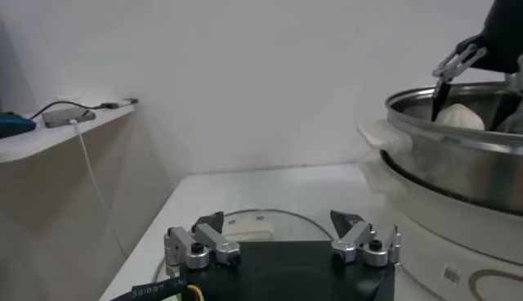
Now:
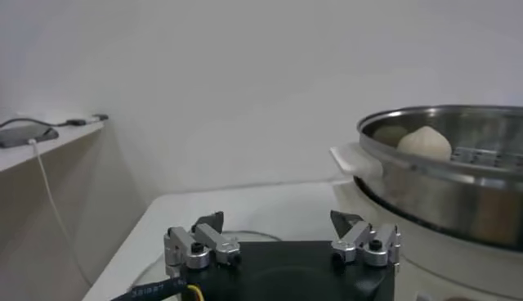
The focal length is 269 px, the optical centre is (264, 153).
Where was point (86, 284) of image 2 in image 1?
[122, 255]
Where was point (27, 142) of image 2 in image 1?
[69, 122]
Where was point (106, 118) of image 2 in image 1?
[136, 101]
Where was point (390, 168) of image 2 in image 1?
[419, 142]
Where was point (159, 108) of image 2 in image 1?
[186, 91]
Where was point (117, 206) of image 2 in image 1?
[147, 186]
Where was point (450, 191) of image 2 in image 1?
[484, 162]
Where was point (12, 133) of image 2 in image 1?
[56, 114]
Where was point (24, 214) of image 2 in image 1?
[65, 192]
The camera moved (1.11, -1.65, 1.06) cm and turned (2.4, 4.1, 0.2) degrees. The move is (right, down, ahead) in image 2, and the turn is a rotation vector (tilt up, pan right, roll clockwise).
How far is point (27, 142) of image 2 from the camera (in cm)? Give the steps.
In image 1: (69, 122)
Lens distortion: small
Without the rotation = (69, 122) rotated by (-2.4, -4.1, -0.2) degrees = (39, 133)
Shift in x = 39 - 27 = 12 px
Pixels from centre = 39 - 264 = -225 px
Depth = (focal length * move right - pixels from centre * move ahead) / shift = (269 * 1.11 - (-225) * 1.06) / 12 = (298.59 - (-238.5)) / 12 = 537.09 / 12 = 44.8 cm
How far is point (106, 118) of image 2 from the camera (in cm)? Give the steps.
In image 1: (136, 101)
Lens distortion: small
Without the rotation = (136, 101) rotated by (-2.4, -4.1, -0.2) degrees = (112, 111)
Shift in y = 111 - 118 = -7 px, too small to triangulate
Depth by eye ≈ 63.7 cm
